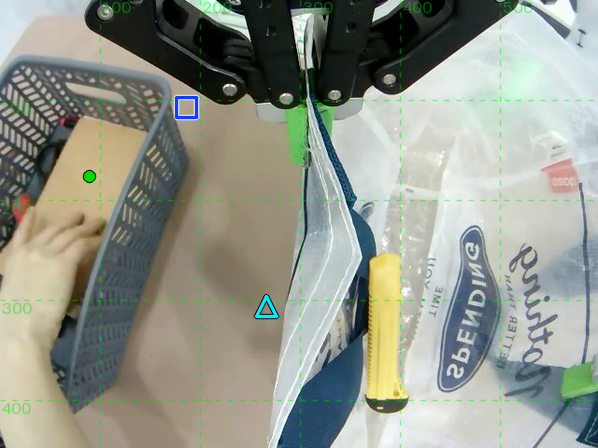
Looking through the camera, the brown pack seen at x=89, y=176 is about 33 cm away.
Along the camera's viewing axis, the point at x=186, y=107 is 37 cm out.
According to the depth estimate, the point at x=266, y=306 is 34 cm from the camera.
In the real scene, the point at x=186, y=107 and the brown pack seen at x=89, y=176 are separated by 14 cm, point to point.
